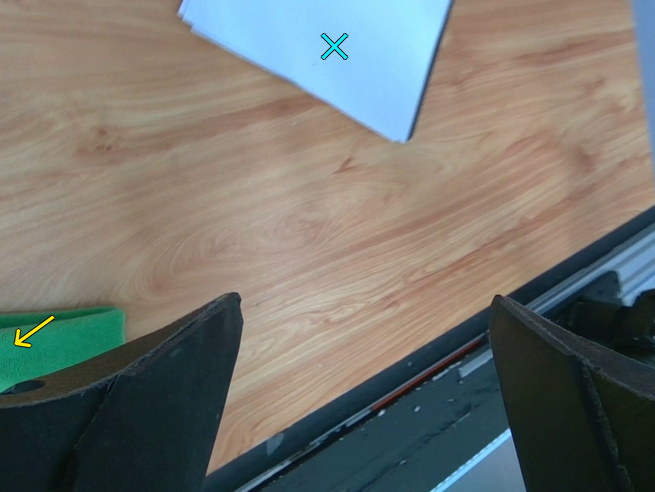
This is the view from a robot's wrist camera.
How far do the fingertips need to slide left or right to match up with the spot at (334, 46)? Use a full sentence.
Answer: The left-right offset of the spot at (334, 46) with respect to the end effector is 3.1 cm left.
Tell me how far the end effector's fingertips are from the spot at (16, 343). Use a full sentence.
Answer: From the fingertips, the distance to the spot at (16, 343) comes to 25.9 cm.
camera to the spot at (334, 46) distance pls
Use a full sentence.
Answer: The depth of the spot at (334, 46) is 39.6 cm.
